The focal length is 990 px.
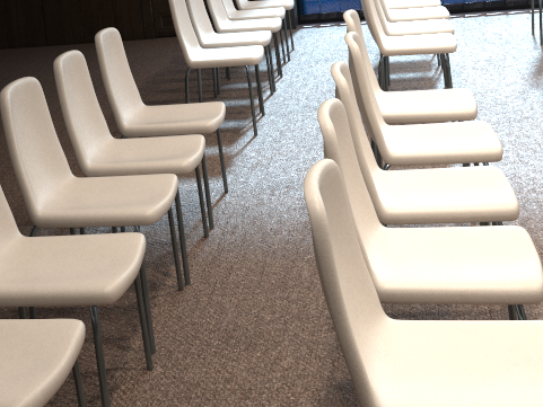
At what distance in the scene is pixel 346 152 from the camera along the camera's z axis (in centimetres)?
292

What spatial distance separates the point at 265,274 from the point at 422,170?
0.83 metres

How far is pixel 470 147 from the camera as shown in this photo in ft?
12.4

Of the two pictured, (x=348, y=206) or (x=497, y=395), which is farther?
(x=348, y=206)

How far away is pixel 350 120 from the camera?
313cm

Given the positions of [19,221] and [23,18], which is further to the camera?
[23,18]

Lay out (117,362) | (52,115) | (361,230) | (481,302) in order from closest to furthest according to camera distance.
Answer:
1. (481,302)
2. (361,230)
3. (117,362)
4. (52,115)

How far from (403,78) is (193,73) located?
181cm

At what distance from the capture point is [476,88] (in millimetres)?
6786

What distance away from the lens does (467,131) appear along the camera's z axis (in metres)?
4.04

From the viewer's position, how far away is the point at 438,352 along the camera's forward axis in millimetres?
2353

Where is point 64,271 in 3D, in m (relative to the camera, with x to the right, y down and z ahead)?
(-0.60, 0.20, 2.98)

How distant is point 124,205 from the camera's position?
3.46 meters

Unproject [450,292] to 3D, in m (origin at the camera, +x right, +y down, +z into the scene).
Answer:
(0.45, 0.21, 2.64)

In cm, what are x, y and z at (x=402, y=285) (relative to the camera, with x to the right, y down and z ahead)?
(33, 20, 266)

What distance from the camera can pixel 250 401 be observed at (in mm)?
3143

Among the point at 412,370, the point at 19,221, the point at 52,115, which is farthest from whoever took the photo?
the point at 52,115

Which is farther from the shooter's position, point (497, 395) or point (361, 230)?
point (361, 230)

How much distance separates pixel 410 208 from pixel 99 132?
1591 mm

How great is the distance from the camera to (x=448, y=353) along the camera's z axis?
2.35 meters

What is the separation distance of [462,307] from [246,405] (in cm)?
93

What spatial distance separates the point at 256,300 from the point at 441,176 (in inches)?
33.0

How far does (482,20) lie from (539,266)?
23.3 feet
